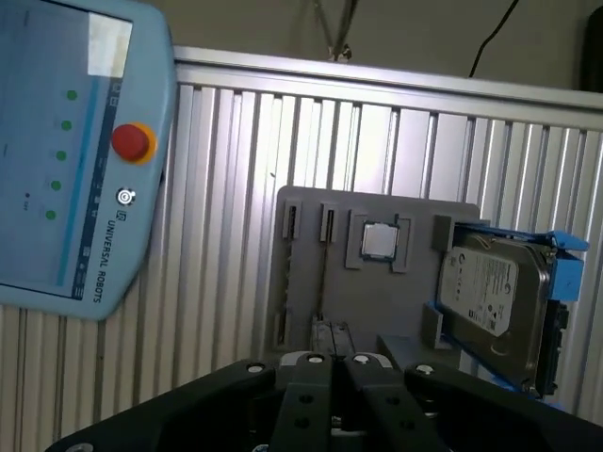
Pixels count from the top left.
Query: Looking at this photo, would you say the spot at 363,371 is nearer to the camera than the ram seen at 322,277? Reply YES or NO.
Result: YES.
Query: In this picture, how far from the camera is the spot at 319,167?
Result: 37.5 centimeters.
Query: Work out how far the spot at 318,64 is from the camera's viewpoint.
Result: 36.7 centimeters.
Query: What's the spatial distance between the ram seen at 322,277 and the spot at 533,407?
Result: 29.1 centimeters.
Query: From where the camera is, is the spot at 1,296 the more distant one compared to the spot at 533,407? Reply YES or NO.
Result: YES.
